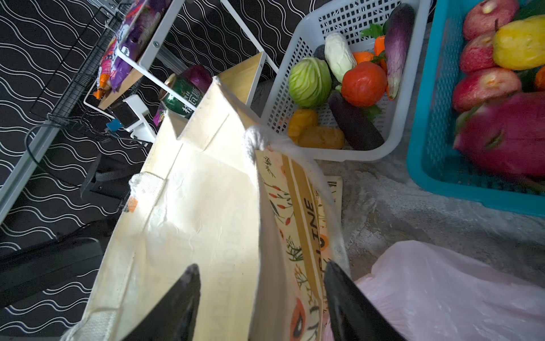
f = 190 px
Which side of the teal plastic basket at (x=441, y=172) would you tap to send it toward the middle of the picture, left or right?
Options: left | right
right
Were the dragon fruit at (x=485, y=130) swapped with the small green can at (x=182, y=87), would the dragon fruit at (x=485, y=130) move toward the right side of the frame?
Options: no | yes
no
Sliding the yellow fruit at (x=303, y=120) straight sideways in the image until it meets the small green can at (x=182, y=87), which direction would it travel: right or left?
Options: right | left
left
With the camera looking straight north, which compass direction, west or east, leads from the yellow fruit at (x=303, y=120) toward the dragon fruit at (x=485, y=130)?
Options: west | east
east
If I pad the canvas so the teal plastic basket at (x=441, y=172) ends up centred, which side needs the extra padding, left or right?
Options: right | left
right
